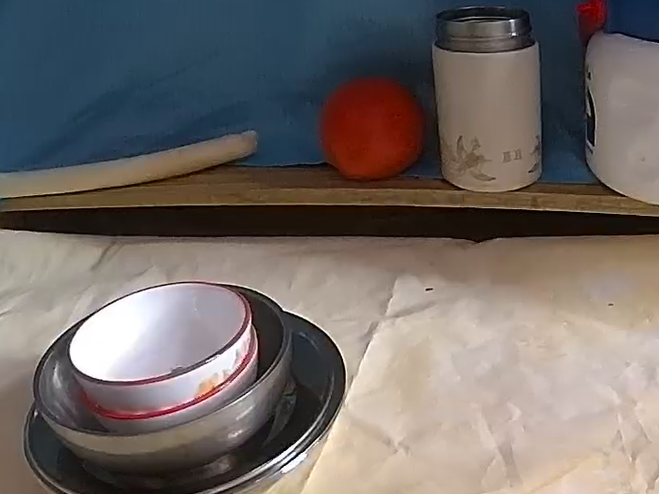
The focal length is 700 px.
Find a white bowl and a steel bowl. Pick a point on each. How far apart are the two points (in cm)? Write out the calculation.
White bowl: pixel (162, 349), depth ≈ 33.5 cm
Steel bowl: pixel (182, 446), depth ≈ 28.0 cm
Difference across the image ≈ 4.5 cm
Depth difference = 33.5 − 28.0 = 5.5 cm
Distance = √(difference across the image² + depth difference²) = √(4.5² + 5.5²) = 7.1 cm
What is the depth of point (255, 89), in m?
0.496
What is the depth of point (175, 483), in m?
0.285
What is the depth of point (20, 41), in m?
0.481
